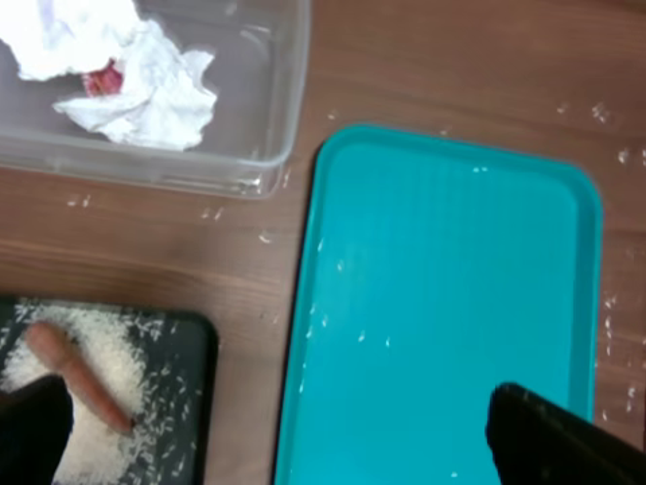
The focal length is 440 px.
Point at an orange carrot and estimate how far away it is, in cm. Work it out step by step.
Location: (47, 341)
Endpoints: (32, 324), (128, 433)
Apparent size = √((128 - 32)² + (433 - 324)²) = 145 px
Physical size ≈ 12.0 cm
Distance from the camera = focal length · physical size / apparent size = 440 · 12.0 / 145 = 36.4 cm
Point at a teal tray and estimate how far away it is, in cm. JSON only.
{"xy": [446, 302], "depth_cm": 42.8}
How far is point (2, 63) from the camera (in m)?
0.391
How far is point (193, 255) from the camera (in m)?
0.403
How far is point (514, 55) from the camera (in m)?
0.473
